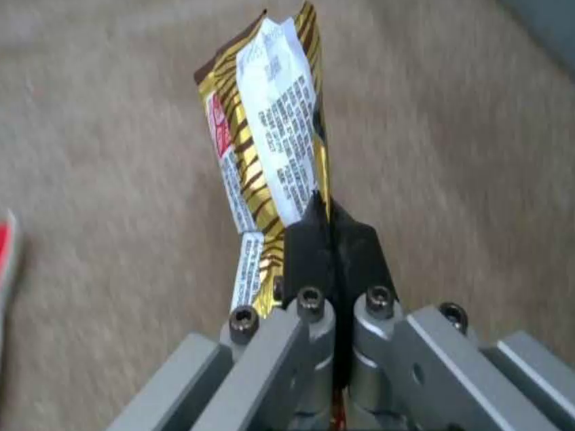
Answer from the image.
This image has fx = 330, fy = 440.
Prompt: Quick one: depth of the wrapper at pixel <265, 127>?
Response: Roughly 14.9 cm.

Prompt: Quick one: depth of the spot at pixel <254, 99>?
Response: Roughly 15.1 cm.

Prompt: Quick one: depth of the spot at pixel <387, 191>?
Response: Roughly 24.7 cm.

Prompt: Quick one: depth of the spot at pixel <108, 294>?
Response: Roughly 23.2 cm.

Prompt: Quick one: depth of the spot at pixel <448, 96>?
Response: Roughly 29.1 cm.

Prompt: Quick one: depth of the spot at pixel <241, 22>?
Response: Roughly 40.6 cm.

